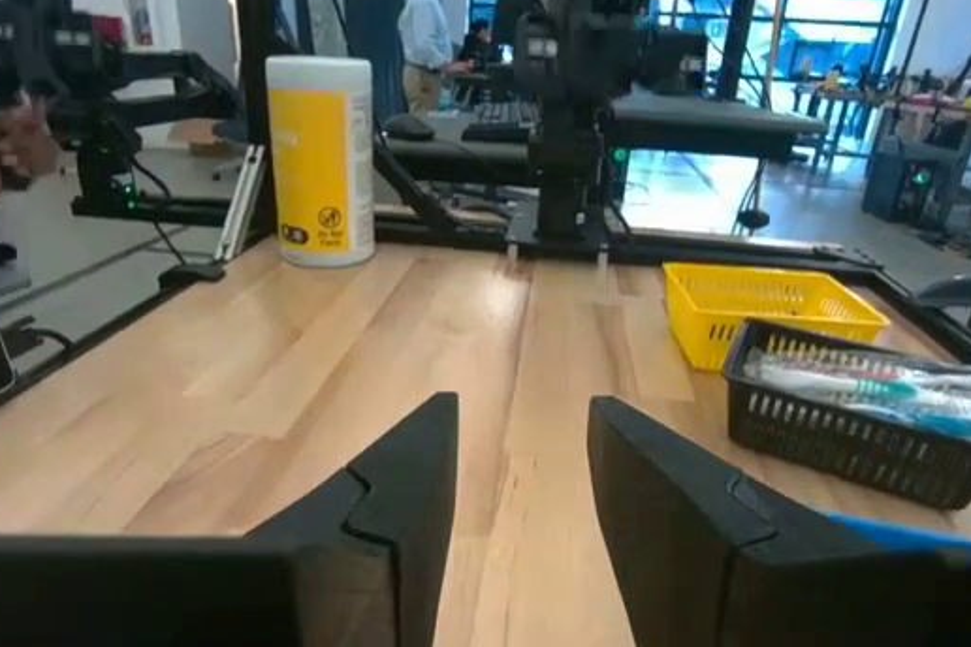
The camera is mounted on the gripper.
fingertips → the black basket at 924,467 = 34 centimetres.
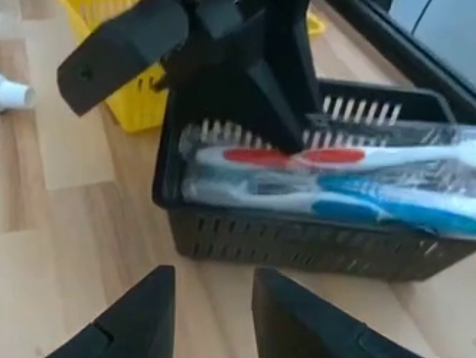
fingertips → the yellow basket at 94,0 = 29 centimetres.
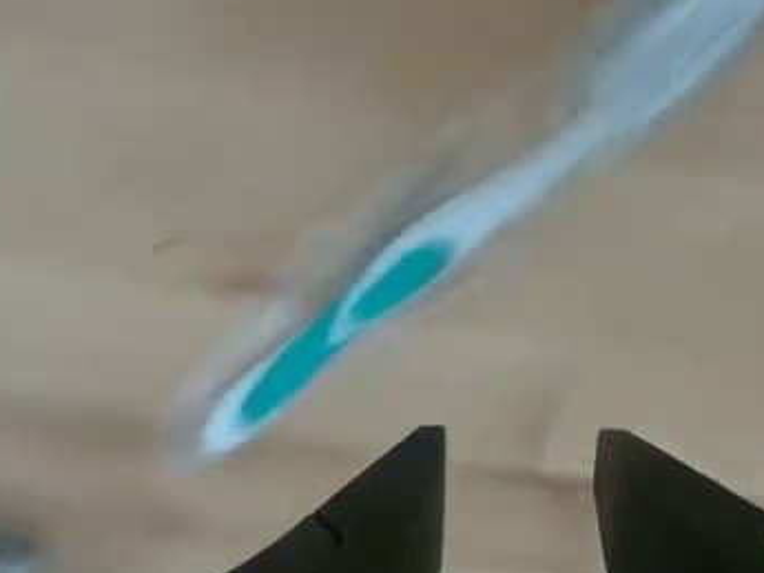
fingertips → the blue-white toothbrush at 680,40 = 8 centimetres.
